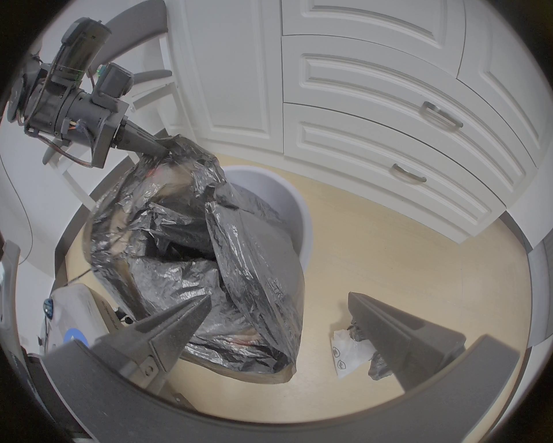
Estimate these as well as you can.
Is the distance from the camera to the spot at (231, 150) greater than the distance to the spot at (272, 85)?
Yes.
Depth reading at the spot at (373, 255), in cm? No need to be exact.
38
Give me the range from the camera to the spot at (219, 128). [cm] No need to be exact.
54
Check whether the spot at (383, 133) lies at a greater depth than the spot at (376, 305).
Yes.
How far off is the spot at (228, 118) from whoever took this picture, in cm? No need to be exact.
48
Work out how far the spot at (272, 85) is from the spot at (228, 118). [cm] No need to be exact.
23
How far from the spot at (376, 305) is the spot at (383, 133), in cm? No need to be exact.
41
